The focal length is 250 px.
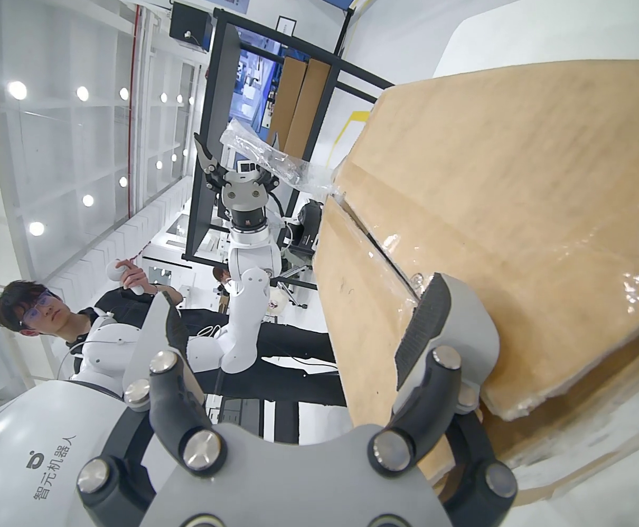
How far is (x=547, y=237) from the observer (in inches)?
3.61

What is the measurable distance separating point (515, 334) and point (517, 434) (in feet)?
0.123

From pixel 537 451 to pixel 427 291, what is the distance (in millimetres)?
72

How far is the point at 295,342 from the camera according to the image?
1072mm

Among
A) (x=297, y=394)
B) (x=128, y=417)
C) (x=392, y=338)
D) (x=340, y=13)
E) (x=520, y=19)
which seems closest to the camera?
(x=128, y=417)

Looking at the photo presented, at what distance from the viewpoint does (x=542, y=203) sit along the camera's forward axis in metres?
0.097

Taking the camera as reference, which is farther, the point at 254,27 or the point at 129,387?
the point at 254,27

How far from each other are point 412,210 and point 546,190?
7.3 cm

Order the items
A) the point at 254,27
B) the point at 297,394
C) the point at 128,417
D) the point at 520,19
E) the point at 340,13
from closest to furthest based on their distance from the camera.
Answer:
the point at 128,417 < the point at 520,19 < the point at 254,27 < the point at 297,394 < the point at 340,13

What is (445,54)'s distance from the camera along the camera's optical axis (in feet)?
1.525

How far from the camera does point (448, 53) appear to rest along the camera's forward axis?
1.501 ft

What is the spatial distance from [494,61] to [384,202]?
0.348 metres

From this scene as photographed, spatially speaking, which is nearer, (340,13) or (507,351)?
(507,351)

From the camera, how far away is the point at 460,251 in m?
0.119

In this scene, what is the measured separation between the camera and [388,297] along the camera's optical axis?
0.173 metres

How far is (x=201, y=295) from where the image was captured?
13.461 ft

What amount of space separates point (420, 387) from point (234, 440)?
5.0 centimetres

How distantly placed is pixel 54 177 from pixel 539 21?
5274 mm

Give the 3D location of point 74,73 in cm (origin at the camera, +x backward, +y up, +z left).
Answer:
(-322.5, 273.0, 351.1)

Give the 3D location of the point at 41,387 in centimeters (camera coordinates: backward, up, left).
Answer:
(-35.5, -19.5, 43.4)

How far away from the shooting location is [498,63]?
0.343 metres

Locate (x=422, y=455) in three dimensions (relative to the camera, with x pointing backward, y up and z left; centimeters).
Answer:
(-6.1, -4.7, -2.5)

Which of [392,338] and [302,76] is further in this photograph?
[302,76]
